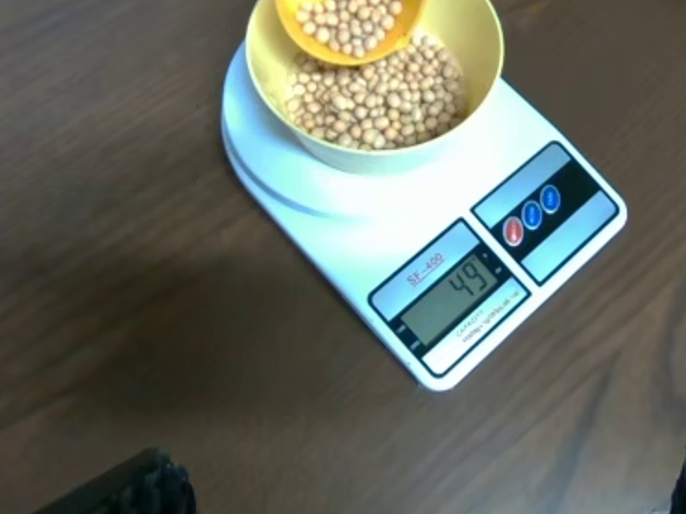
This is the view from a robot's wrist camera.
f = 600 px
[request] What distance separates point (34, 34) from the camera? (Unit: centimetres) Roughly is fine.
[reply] I'd estimate 41 centimetres.
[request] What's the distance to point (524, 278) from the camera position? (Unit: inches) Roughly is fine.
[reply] Around 12 inches.
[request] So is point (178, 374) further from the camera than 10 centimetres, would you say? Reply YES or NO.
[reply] YES
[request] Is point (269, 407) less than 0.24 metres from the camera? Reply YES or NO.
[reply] NO
